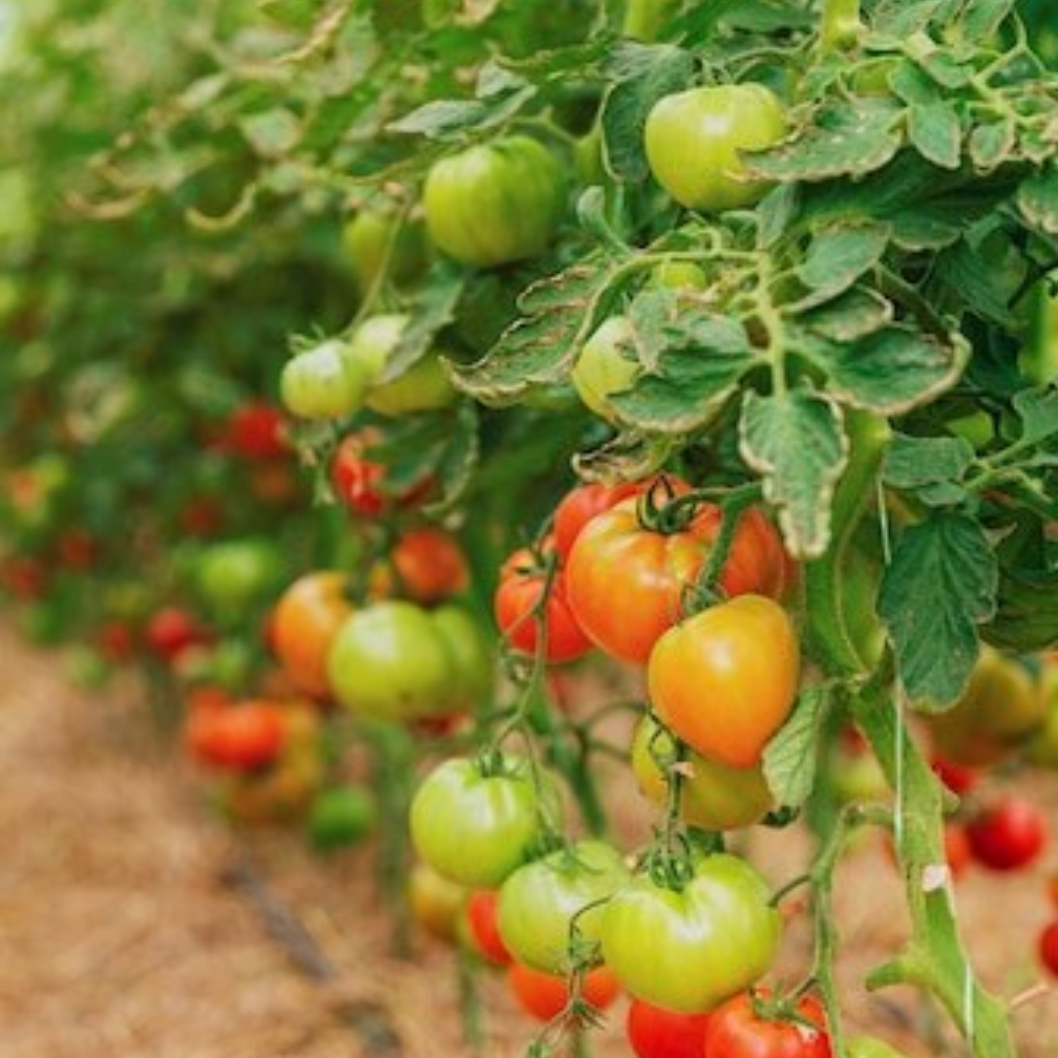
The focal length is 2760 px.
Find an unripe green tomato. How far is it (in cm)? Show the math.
Position in the image: (713, 143)
Opposite edges: (662, 187), (773, 92)
Size in pixels = √((773 - 662)² + (187 - 92)²) = 146 px
Actual size ≈ 5.4 cm
Distance = focal length × actual size / size in pixels = 2760 × 5.4 / 146 = 102.1 cm
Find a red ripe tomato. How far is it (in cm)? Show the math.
Position in the image: (662, 568)
Opposite edges: (568, 596), (776, 530)
Size in pixels = √((776 - 568)² + (596 - 530)²) = 218 px
Actual size ≈ 8.3 cm
Distance = focal length × actual size / size in pixels = 2760 × 8.3 / 218 = 105.1 cm
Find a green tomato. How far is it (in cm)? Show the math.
Position in the image: (691, 933)
Opposite edges: (602, 958), (779, 911)
Size in pixels = √((779 - 602)² + (958 - 911)²) = 183 px
Actual size ≈ 6.9 cm
Distance = focal length × actual size / size in pixels = 2760 × 6.9 / 183 = 104.1 cm
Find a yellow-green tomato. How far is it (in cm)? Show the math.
Position in the image: (495, 203)
Opposite edges: (426, 228), (565, 171)
Size in pixels = √((565 - 426)² + (228 - 171)²) = 150 px
Actual size ≈ 6.4 cm
Distance = focal length × actual size / size in pixels = 2760 × 6.4 / 150 = 117.8 cm
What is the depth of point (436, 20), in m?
1.248
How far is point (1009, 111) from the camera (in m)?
0.965
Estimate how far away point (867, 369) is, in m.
0.951
